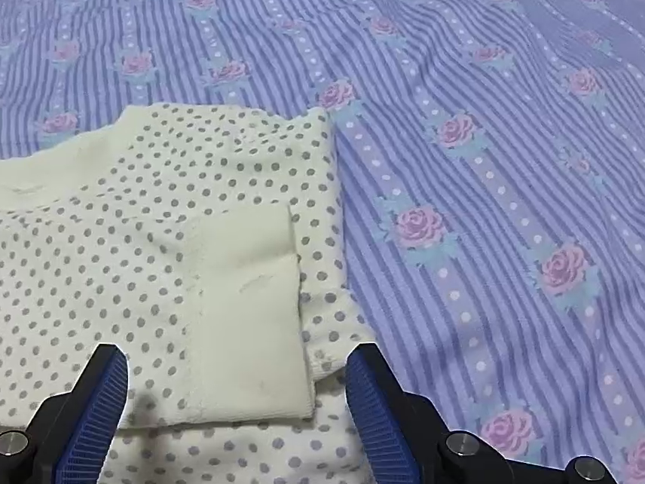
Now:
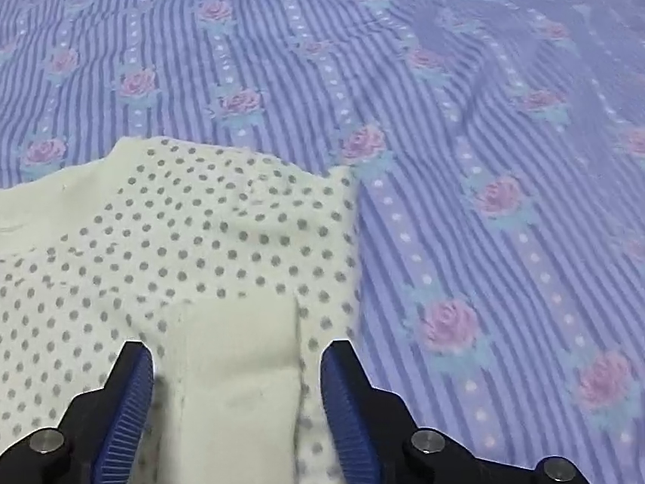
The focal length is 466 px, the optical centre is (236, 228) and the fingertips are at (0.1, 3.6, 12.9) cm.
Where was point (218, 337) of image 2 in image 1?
[227, 239]
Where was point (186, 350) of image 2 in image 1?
[201, 251]
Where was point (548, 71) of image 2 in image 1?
[496, 30]
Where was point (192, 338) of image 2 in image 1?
[205, 242]
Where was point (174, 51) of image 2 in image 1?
[166, 35]
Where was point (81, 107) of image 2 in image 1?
[88, 86]
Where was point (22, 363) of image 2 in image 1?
[55, 288]
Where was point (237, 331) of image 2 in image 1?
[242, 233]
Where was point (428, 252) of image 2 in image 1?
[396, 173]
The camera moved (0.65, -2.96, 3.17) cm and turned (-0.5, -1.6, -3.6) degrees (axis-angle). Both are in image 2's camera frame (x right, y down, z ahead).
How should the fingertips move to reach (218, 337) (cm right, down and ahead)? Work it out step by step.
In image 1: (227, 239)
Lens distortion: small
With the camera's turn undone = (227, 239) rotated by (0.5, 1.6, 3.6) degrees = (239, 235)
Parallax in y = 235 − 337 = -102 px
Pixels from centre = 235 − 228 = 7 px
Depth = (focal length × move down − pixels from centre × move ahead) ÷ parallax = (466 × (-2.96) − 7 × 3.17) ÷ (-102) = (-1379.36 − 22.19) ÷ (-102) = -1401.55 ÷ (-102) = 13.7 cm
Right of the camera = (x − centre x) × depth ÷ focal length = (218 − 236) × 13.7 ÷ 466 = -0.5 cm
Down from the camera = (y − centre y) × depth ÷ focal length = (337 − 228) × 13.7 ÷ 466 = 3.2 cm
Offset = (right, down, depth) − fingertips = (-0.5, 3.2, 13.7) − (0.1, 3.6, 12.9) = (-0.6, -0.4, 0.8) cm
If I closed now, would that point be between the fingertips? maybe
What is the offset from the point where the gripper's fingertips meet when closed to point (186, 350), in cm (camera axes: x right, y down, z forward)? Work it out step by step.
In image 1: (201, 251)
Lens distortion: small
With the camera's turn undone = (201, 251) rotated by (0.5, 1.6, 3.6) degrees = (213, 245)
Parallax in y = 245 − 350 = -105 px
Pixels from centre = 245 − 228 = 17 px
Depth = (focal length × move down − pixels from centre × move ahead) ÷ parallax = (466 × (-2.96) − 17 × 3.17) ÷ (-105) = (-1379.36 − 53.89) ÷ (-105) = -1433.25 ÷ (-105) = 13.7 cm
Right of the camera = (x − centre x) × depth ÷ focal length = (186 − 236) × 13.7 ÷ 466 = -1.5 cm
Down from the camera = (y − centre y) × depth ÷ focal length = (350 − 228) × 13.7 ÷ 466 = 3.6 cm
Offset = (right, down, depth) − fingertips = (-1.5, 3.6, 13.7) − (0.1, 3.6, 12.9) = (-1.6, 0.0, 0.8) cm
If I closed now, would that point be between the fingertips? maybe
